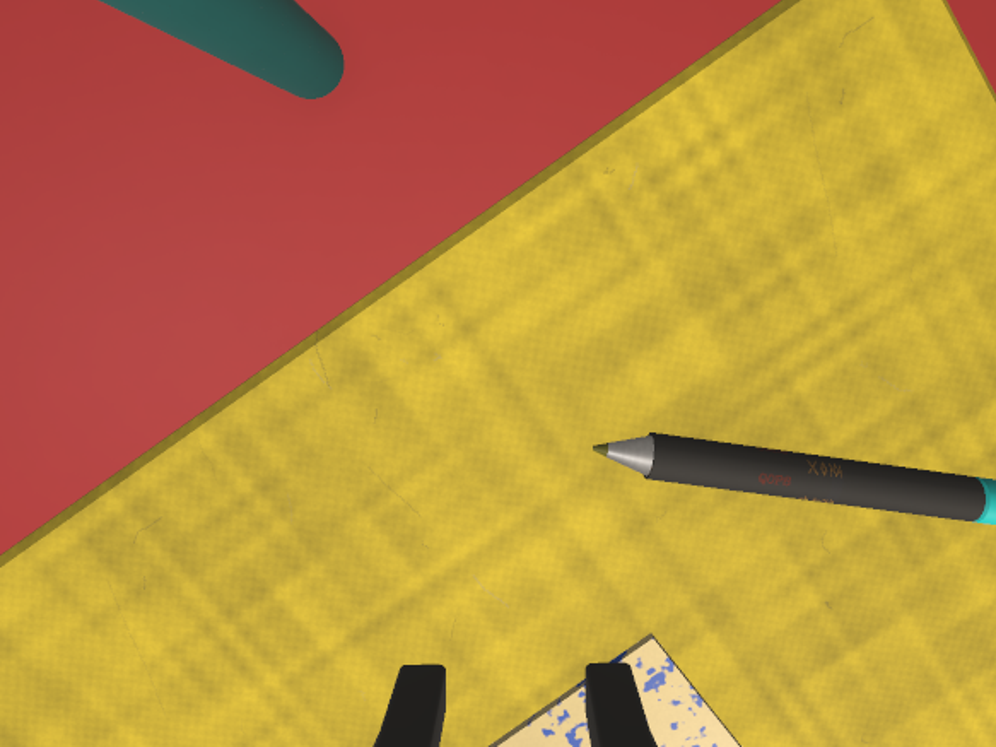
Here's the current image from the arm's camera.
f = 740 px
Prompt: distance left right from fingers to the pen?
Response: 6.1 cm right

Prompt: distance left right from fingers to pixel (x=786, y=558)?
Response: 6.0 cm right

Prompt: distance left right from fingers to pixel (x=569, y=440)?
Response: 1.1 cm right

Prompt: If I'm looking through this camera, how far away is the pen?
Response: approx. 14.9 cm

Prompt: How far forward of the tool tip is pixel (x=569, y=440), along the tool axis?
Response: approx. 5.0 cm

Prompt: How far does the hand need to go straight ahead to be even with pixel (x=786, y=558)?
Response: approx. 5.5 cm

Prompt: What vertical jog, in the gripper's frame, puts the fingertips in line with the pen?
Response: 1.9 cm up

